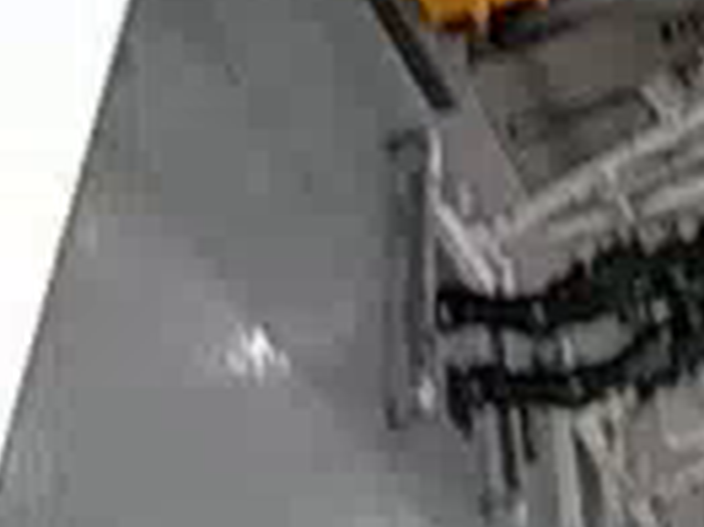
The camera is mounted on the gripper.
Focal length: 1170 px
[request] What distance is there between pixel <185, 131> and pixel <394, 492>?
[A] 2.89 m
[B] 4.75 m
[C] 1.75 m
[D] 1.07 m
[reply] D
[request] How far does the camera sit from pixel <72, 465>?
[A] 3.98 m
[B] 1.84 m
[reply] B
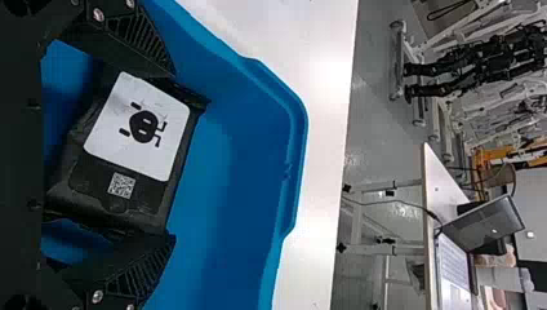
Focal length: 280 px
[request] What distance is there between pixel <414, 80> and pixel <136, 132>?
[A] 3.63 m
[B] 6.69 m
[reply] A
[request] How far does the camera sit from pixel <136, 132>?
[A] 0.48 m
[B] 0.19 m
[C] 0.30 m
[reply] B
